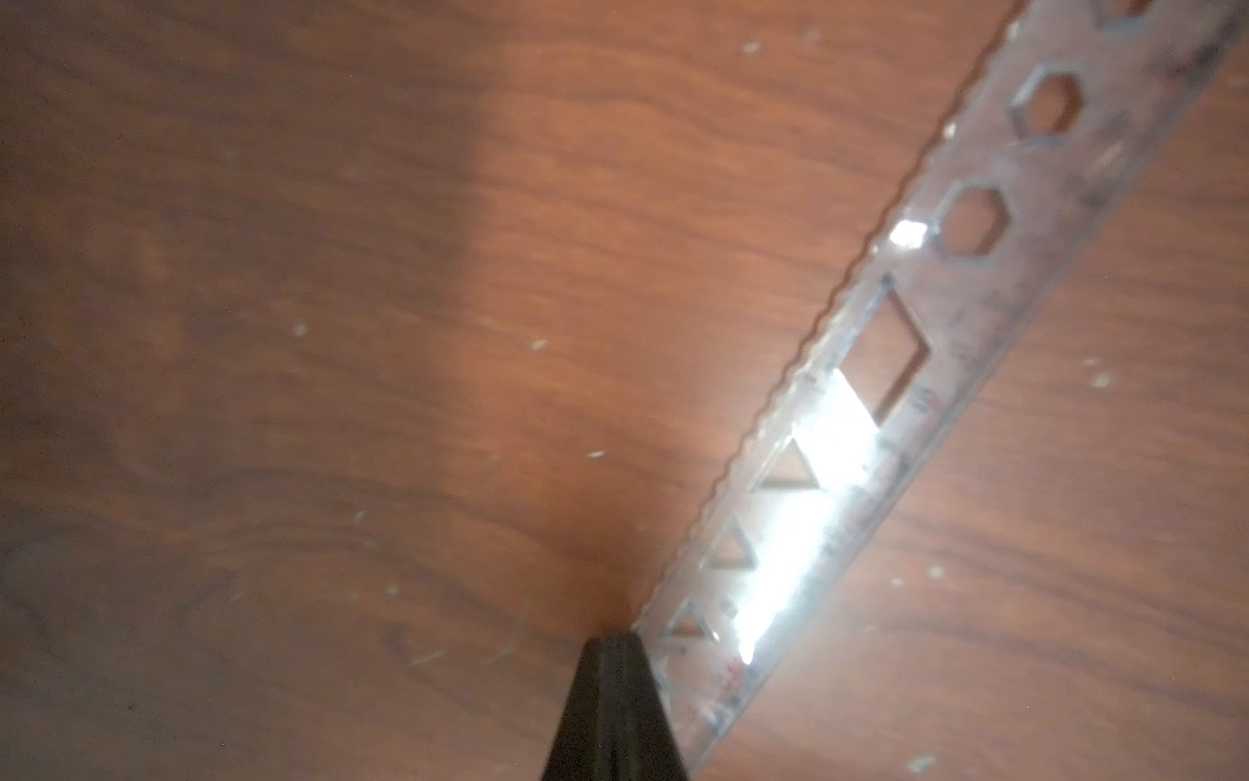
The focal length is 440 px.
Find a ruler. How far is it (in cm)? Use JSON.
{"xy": [1043, 131], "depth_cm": 7.3}
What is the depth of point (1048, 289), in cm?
7.8
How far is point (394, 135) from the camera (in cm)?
8.0
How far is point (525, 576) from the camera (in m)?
0.098
